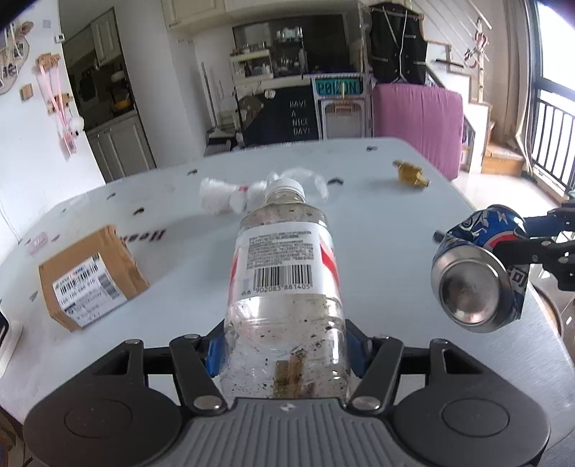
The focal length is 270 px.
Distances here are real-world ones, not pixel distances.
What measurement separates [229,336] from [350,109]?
205.8 cm

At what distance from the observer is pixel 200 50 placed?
1.76 metres

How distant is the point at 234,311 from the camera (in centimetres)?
11.0

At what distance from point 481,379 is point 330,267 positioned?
0.08 metres

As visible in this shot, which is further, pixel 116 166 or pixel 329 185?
pixel 116 166

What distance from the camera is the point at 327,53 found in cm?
175.3

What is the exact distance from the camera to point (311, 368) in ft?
0.32

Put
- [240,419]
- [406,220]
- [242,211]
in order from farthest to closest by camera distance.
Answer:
[242,211] → [406,220] → [240,419]

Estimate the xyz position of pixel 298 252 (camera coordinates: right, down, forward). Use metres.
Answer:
(0.005, -0.004, 0.120)

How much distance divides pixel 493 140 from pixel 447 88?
1062 millimetres

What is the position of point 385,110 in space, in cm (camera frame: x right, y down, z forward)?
(67.5, -103.6, 155.8)

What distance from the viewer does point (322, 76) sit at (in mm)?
1602

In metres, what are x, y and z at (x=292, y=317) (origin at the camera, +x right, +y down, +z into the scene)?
(0.002, 0.022, 0.104)

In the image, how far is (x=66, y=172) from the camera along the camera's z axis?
79.4 cm

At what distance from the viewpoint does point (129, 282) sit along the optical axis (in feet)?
0.89

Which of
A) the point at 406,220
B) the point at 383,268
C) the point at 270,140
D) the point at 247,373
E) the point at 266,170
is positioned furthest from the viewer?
the point at 270,140

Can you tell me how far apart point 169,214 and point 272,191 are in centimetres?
33.7

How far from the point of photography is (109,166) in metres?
2.05

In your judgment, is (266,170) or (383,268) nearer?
(383,268)

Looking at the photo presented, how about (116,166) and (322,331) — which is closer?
(322,331)

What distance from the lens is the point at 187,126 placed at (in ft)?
6.07

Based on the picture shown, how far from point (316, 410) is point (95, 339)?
304 millimetres

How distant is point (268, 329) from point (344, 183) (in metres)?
0.38
